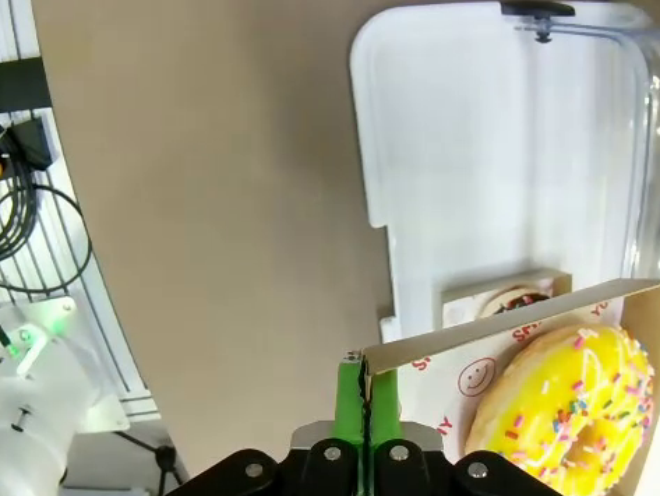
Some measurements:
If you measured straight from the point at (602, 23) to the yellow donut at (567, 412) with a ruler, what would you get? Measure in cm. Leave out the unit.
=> 38.2
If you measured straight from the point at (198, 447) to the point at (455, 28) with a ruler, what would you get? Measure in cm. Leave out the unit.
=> 52.0
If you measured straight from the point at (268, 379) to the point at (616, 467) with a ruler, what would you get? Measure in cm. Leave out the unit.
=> 39.8
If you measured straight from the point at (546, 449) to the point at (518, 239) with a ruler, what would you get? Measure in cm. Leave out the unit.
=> 34.7
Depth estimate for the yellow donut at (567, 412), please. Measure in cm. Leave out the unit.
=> 15.8
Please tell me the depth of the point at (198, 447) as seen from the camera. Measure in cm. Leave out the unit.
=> 55.7
